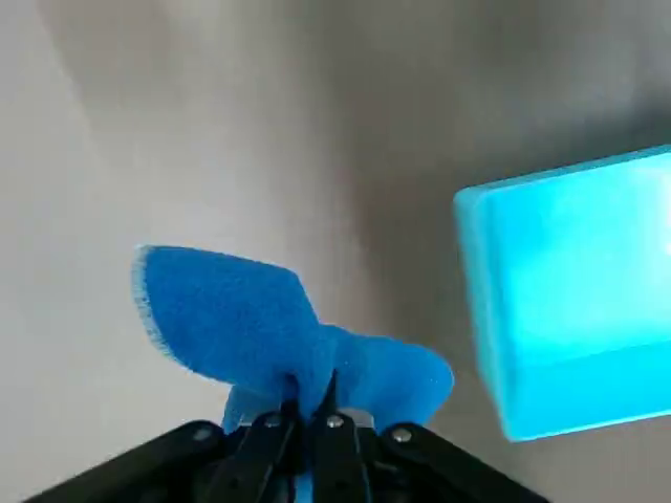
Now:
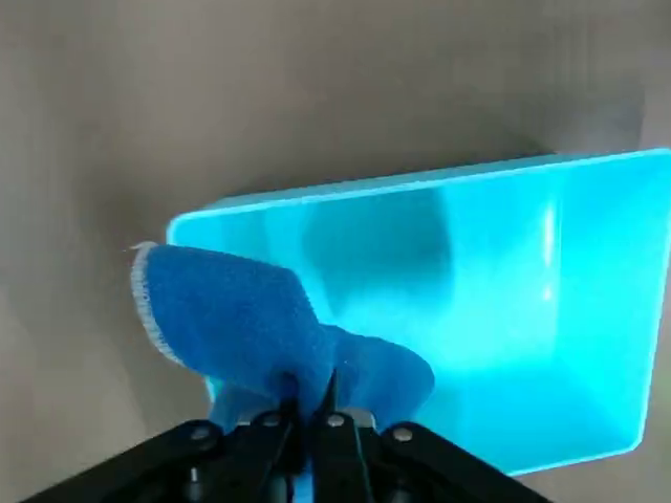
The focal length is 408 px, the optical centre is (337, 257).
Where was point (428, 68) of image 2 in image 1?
[623, 73]
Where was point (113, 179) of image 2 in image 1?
[382, 181]
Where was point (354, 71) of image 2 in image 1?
[563, 83]
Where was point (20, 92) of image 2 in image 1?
[325, 125]
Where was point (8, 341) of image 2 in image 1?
hidden
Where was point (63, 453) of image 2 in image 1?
hidden
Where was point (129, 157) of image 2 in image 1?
[394, 164]
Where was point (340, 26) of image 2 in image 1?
[553, 51]
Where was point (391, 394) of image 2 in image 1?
moved
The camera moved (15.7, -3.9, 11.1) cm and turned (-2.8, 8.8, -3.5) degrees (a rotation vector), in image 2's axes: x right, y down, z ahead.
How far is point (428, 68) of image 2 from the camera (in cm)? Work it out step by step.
Match in image 1: (623, 73)
Lens distortion: small
Without the rotation = (623, 73) rotated by (2.8, -8.8, 3.5) degrees = (553, 81)
Disparity in x = 553 − 428 = 125 px
Pixels from centre = 553 − 337 = 216 px
Depth = (focal length × move right − pixels from centre × move ahead) ÷ disparity = (408 × 15.7 − 216 × 11.1) ÷ 125 = (6405.6 − 2397.6) ÷ 125 = 4008 ÷ 125 = 32.1 cm
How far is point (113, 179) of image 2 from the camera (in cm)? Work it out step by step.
Match in image 1: (382, 181)
Lens distortion: small
Without the rotation = (382, 181) rotated by (2.8, -8.8, 3.5) degrees = (324, 162)
Disparity in x = 324 − 113 = 211 px
Pixels from centre = 324 − 337 = -13 px
Depth = (focal length × move right − pixels from centre × move ahead) ÷ disparity = (408 × 15.7 − (-13) × 11.1) ÷ 211 = (6405.6 − (-144.3)) ÷ 211 = 6549.9 ÷ 211 = 31.0 cm
